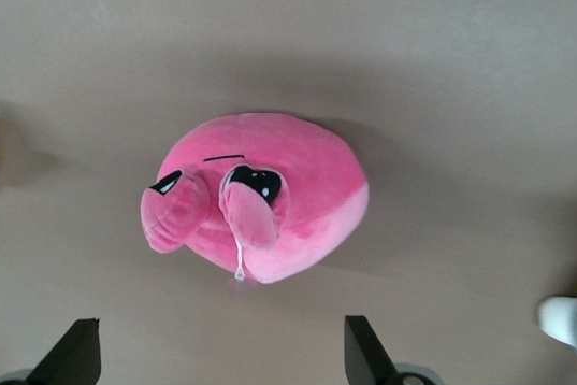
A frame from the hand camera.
Question: Teleop check — nudging the hand 20 cm forward, would it still be short of the toy at <260, 193>?
Answer: nope

Question: How far does the toy at <260, 193> sit to either side of the jaws? Answer in a sentence.
Answer: The left/right displacement of the toy at <260, 193> relative to the tool tip is 1.9 cm to the right.

